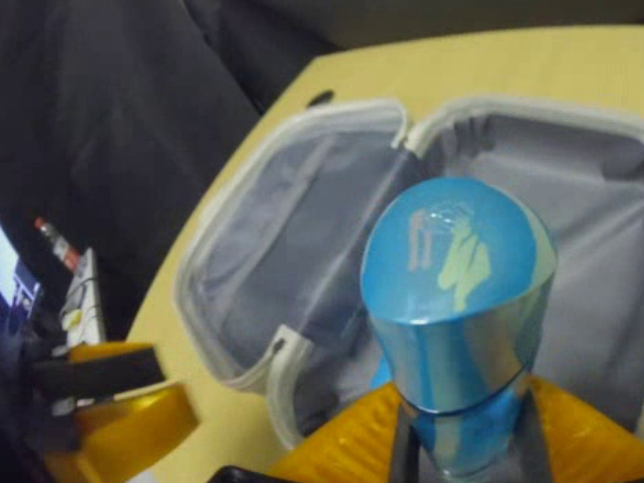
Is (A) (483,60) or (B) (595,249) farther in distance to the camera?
(A) (483,60)

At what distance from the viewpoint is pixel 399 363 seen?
9.2 cm

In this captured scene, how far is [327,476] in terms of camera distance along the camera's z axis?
0.096 m

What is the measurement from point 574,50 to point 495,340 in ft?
1.572

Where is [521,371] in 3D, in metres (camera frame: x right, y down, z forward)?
(0.046, 0.038, 0.094)

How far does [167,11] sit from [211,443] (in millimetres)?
724

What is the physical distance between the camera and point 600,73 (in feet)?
1.138

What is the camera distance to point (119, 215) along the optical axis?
0.877 m

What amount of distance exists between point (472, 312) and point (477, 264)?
1.1 cm

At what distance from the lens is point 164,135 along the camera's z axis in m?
0.797

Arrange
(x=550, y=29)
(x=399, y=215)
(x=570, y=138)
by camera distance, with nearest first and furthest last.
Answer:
(x=399, y=215) → (x=570, y=138) → (x=550, y=29)

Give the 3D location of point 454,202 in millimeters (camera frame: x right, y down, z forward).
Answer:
(27, -9, 86)

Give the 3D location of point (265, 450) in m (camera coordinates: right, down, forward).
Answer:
(-0.062, 0.196, 0.324)

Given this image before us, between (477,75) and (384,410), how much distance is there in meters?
0.452

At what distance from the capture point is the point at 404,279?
80 mm

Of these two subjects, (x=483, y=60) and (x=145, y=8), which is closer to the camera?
(x=483, y=60)

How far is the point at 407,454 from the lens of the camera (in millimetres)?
104

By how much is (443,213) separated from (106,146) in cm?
78.7

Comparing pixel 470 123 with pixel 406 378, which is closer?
pixel 406 378

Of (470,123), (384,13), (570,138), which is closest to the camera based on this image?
(570,138)

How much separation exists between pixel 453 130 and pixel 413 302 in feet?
0.909

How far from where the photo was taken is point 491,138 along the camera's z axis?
0.311 meters

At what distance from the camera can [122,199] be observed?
84.2cm
